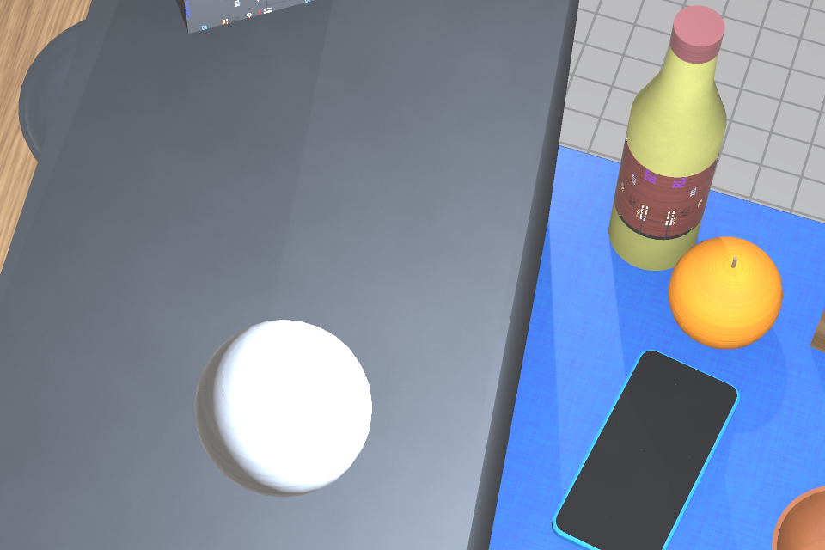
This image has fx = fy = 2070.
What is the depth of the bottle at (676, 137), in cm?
127.7
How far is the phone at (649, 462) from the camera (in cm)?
130.1
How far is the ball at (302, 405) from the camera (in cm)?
82.3
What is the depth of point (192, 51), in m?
0.967
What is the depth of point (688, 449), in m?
1.314
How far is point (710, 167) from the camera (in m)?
1.298
